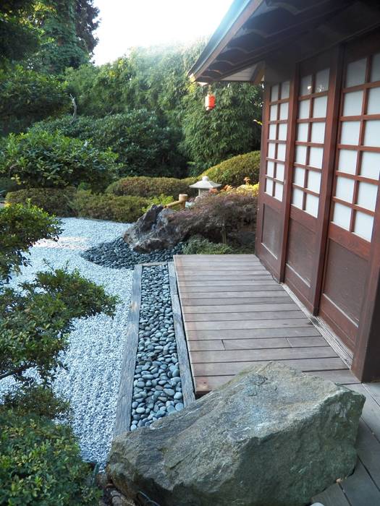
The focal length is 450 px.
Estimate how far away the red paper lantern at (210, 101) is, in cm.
813.3
